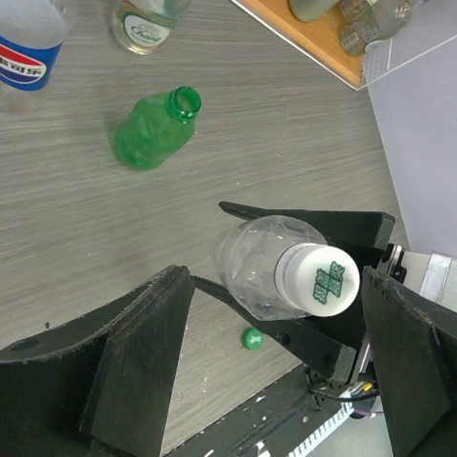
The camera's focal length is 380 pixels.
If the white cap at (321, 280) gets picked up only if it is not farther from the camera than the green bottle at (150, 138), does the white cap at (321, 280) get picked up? yes
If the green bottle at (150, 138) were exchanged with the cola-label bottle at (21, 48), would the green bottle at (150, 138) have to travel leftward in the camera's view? yes
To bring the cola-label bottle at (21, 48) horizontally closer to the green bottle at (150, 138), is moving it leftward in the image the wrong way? yes
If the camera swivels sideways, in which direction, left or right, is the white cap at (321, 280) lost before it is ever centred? left
